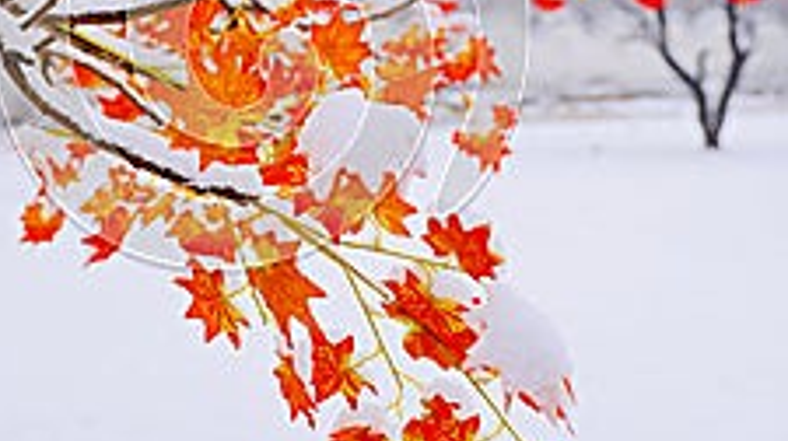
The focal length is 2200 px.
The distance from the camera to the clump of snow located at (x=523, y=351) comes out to 1135 millimetres.
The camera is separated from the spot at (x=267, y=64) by 1200 millimetres.
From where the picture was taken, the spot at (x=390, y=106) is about 1136 millimetres away.
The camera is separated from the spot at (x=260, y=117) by 1169 millimetres.
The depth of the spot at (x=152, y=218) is 1197 millimetres.
